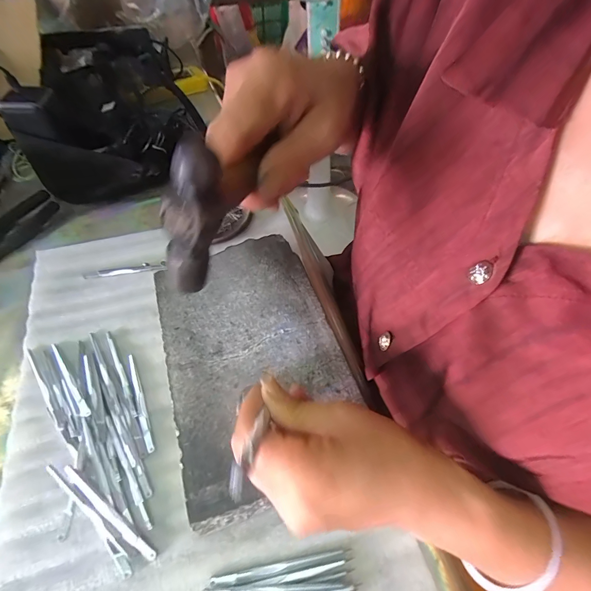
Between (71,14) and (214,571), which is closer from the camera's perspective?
(214,571)

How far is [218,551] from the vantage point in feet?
0.856

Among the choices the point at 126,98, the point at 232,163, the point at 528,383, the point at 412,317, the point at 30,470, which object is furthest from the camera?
the point at 126,98

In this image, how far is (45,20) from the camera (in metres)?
0.725

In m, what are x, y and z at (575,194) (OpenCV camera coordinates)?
(0.135, -0.048, 0.159)

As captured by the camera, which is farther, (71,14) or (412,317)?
(71,14)

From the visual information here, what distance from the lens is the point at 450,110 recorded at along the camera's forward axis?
199mm

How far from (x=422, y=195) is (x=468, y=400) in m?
0.132

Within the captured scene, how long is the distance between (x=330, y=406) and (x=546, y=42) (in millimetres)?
208

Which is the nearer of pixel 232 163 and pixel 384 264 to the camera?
pixel 232 163

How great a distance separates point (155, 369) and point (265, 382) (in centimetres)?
19.0

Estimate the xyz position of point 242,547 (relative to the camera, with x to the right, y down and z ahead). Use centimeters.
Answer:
(-4.2, 20.0, 26.2)

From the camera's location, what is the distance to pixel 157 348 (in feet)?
1.175

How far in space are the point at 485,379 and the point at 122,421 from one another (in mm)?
303

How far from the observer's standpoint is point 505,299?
0.614 feet

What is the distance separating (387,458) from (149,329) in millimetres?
294

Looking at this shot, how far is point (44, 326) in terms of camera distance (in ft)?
1.199

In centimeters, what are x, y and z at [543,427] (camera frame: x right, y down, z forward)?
(13.3, 7.1, 17.7)

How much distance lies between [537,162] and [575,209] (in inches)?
1.15

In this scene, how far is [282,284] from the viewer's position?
338mm

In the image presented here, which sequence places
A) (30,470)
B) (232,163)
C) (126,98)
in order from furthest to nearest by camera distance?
(126,98) > (30,470) > (232,163)

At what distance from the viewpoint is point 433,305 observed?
211 millimetres

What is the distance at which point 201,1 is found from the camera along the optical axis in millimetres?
743
